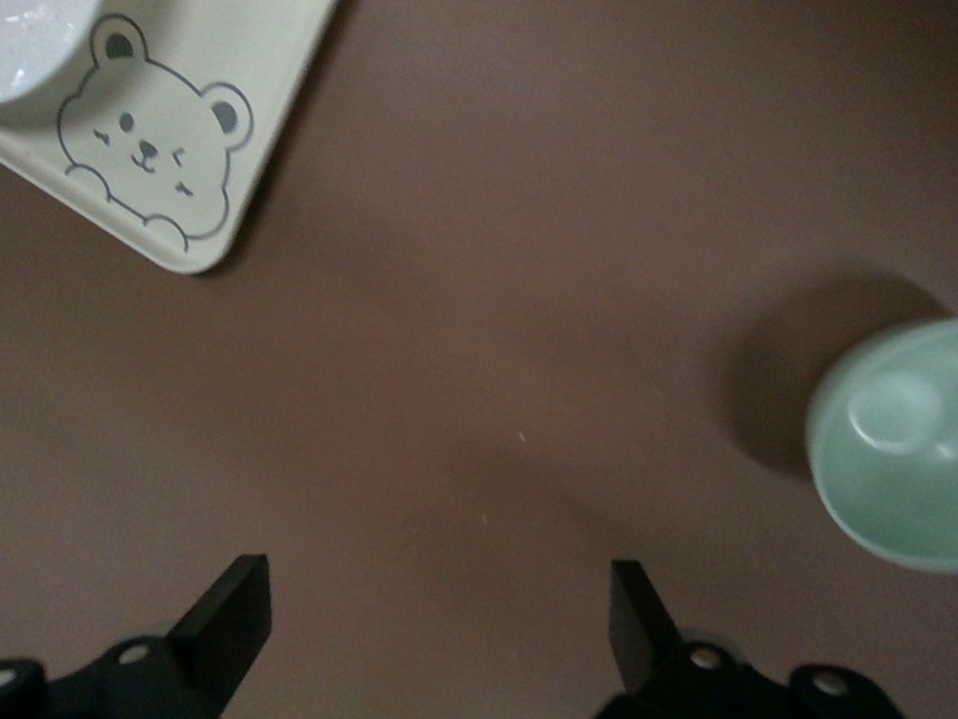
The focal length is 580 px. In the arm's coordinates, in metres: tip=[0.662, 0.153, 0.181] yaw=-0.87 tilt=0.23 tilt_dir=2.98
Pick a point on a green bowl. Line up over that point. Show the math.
Green bowl: pixel (897, 450)
Going straight down, the gripper lands at: (514, 386)
Gap right in the image ≈ 0.198 m
Gap up in the image ≈ -0.022 m
Image right, in the arm's axes = (cos(yaw), sin(yaw)) = (cos(-0.87), sin(-0.87)) = (0.645, -0.764)
Image up, in the arm's axes = (-sin(yaw), cos(yaw)) = (0.764, 0.645)
Move = gap right * image right + gap up * image up = 0.198 * (0.645, -0.764) + (-0.022) * (0.764, 0.645) = (0.111, -0.165) m
Goal = tip + move = (0.662, 0.153) + (0.111, -0.165) = (0.773, -0.012) m
Distance to move = sqrt(0.111^2 + (-0.165)^2) = 0.199 m
Lined up already (within 0.02 m)? 0.199 >= 0.02, so no
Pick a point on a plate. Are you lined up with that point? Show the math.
Plate: pixel (29, 45)
Going straight down, the gripper lands at: (514, 386)
Gap right in the image ≈ -0.270 m
Gap up in the image ≈ 0.190 m
Image right, in the arm's axes = (cos(yaw), sin(yaw)) = (cos(-0.87), sin(-0.87)) = (0.645, -0.764)
Image up, in the arm's axes = (-sin(yaw), cos(yaw)) = (0.764, 0.645)
Move = gap right * image right + gap up * image up = -0.270 * (0.645, -0.764) + 0.190 * (0.764, 0.645) = (-0.029, 0.329) m
Goal = tip + move = (0.662, 0.153) + (-0.029, 0.329) = (0.633, 0.482) m
Distance to move = sqrt((-0.029)^2 + 0.329^2) = 0.330 m
Lined up (within 0.02 m)? 0.330 >= 0.02, so no
